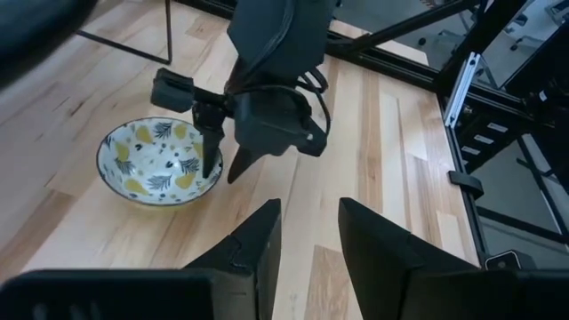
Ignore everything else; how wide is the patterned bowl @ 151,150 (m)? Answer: I'd say 0.124 m.
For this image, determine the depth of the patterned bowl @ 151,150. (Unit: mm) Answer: It's roughly 331 mm from the lens.
